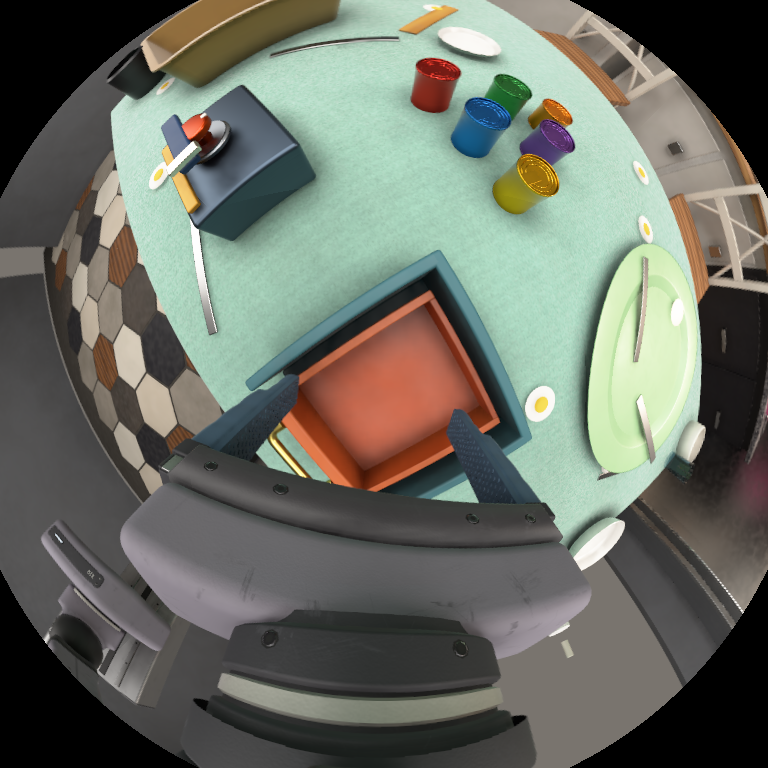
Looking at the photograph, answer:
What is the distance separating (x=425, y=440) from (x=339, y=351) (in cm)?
14.6

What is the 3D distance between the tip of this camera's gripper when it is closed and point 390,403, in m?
0.08

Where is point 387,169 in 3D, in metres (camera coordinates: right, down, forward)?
(0.004, -0.251, 0.227)

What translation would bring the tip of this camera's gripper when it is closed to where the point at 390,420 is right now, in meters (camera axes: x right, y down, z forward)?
(0.015, 0.024, 0.084)

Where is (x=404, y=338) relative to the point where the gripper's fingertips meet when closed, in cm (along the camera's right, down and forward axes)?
(2.9, -6.6, 5.8)

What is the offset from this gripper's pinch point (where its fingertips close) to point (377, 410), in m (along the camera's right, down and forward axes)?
(0.000, 0.012, 0.080)

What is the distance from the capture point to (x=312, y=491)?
0.07 metres

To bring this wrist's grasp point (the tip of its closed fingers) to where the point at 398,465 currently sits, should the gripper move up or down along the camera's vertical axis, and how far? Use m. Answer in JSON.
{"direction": "down", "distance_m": 0.074}

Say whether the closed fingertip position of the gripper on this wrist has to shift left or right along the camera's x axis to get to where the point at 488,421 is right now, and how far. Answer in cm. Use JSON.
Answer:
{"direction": "right", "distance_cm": 11.6}

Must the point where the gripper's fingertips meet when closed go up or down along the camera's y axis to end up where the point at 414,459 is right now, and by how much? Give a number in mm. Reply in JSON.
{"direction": "down", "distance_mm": 65}

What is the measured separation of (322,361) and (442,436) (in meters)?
0.15

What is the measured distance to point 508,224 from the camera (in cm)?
24.5

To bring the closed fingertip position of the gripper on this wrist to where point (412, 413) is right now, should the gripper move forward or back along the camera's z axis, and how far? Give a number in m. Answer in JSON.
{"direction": "forward", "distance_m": 0.082}

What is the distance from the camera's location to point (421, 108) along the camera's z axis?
0.19m

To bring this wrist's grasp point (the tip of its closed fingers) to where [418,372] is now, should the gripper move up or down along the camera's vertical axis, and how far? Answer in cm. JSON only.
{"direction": "up", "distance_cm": 3.0}

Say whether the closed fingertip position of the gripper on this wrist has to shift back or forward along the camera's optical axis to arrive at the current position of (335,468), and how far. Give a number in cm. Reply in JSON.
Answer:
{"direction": "forward", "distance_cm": 4.7}

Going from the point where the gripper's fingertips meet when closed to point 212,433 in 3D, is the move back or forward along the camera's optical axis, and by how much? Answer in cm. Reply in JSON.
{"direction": "back", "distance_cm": 11.3}

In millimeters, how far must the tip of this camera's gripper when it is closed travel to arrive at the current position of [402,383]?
79

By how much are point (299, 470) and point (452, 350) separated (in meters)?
0.21

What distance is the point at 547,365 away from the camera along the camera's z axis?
29.6 centimetres
